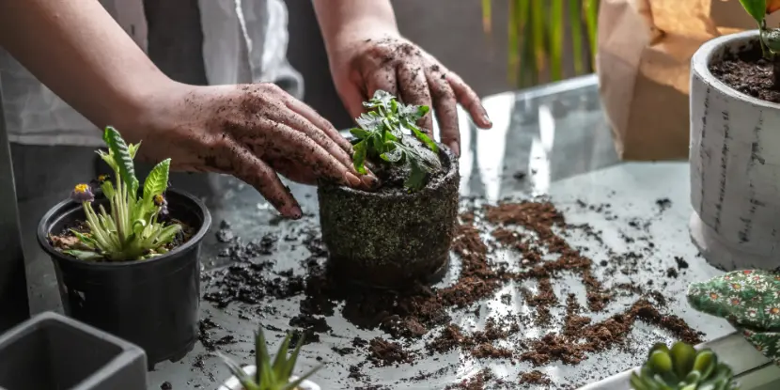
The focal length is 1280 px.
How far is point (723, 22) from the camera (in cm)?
108.5
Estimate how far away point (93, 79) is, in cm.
93.5
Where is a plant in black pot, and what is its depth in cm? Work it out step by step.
Location: (130, 255)
Endpoints: (105, 129), (163, 360)
Apparent span = √((163 - 105)² + (360 - 129)²) = 238 px
Actual span ≈ 16.4 cm
Distance from the camera = focal length × actual span / apparent span = 1280 × 16.4 / 238 = 88.2 cm
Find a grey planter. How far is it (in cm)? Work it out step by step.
Location: (391, 230)
Endpoints: (327, 247), (457, 213)
Apparent span = √((457 - 327)² + (247 - 213)²) = 134 px
Actual span ≈ 10.1 cm
Distance from the camera = focal length × actual span / apparent span = 1280 × 10.1 / 134 = 96.5 cm
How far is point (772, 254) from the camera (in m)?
0.974
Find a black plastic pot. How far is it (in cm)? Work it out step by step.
Location: (135, 285)
Endpoints: (38, 240), (197, 311)
Apparent span = √((197 - 38)² + (311 - 240)²) = 174 px
Actual span ≈ 12.0 cm
Distance from the camera = focal length × actual span / apparent span = 1280 × 12.0 / 174 = 88.3 cm
